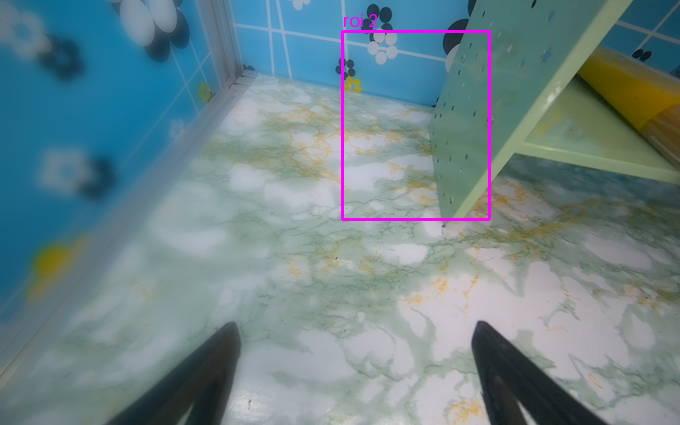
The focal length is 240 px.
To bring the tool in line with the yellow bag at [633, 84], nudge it right.
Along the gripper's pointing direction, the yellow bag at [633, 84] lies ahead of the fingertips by 191 millimetres.
